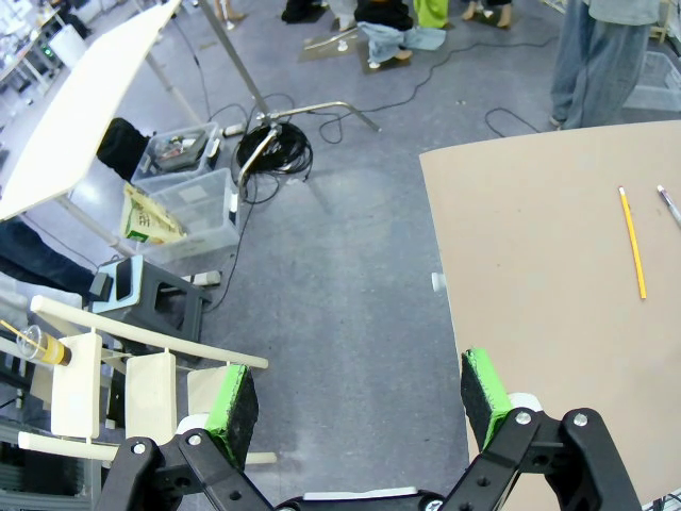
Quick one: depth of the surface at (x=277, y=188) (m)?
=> 1.861
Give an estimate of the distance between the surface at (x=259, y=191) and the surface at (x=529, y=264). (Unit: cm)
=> 159.3
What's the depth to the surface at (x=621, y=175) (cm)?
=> 49.9
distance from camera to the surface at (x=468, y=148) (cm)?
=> 59.5
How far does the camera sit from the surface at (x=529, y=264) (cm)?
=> 48.9
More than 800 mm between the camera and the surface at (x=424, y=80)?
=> yes
